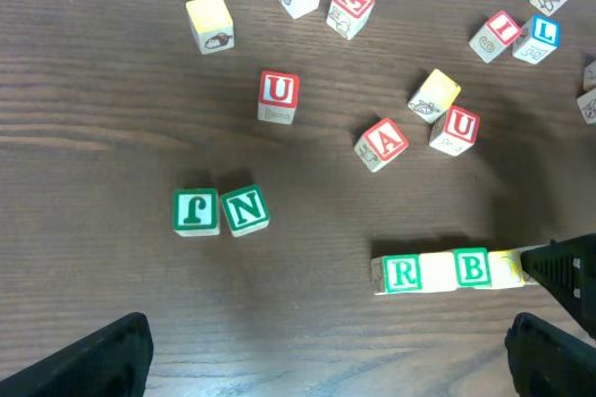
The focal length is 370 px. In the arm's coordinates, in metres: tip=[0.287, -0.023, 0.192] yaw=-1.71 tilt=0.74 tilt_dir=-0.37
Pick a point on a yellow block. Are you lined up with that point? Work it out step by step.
Yellow block: at (441, 86)
Going straight down, the gripper lands at: (271, 313)
Error right in the image ≈ 0.136 m
Error up in the image ≈ 0.194 m
Image right, in the arm's axes = (cos(yaw), sin(yaw)) = (cos(-1.71), sin(-1.71)) = (-0.139, -0.990)
Image up, in the arm's axes = (-sin(yaw), cos(yaw)) = (0.990, -0.139)
Move = error right × image right + error up × image up = 0.136 × (-0.139, -0.990) + 0.194 × (0.990, -0.139) = (0.173, -0.162) m
New position = tip + move = (0.287, -0.023) + (0.173, -0.162) = (0.460, -0.185) m
Length of the move = √(0.173² + (-0.162)²) = 0.237 m
Lined up (within 0.02 m)? 0.237 ≥ 0.02, so no
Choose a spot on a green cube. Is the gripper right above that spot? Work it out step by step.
Green cube: at (195, 214)
Going straight down, the gripper lands at: (271, 313)
Error right in the image ≈ -0.058 m
Error up in the image ≈ 0.068 m
Image right, in the arm's axes = (cos(yaw), sin(yaw)) = (cos(-1.71), sin(-1.71)) = (-0.139, -0.990)
Image up, in the arm's axes = (-sin(yaw), cos(yaw)) = (0.990, -0.139)
Move = error right × image right + error up × image up = -0.058 × (-0.139, -0.990) + 0.068 × (0.990, -0.139) = (0.075, 0.048) m
New position = tip + move = (0.287, -0.023) + (0.075, 0.048) = (0.362, 0.025) m
Length of the move = √(0.075² + 0.048²) = 0.089 m
Lined up (within 0.02 m)? 0.089 ≥ 0.02, so no
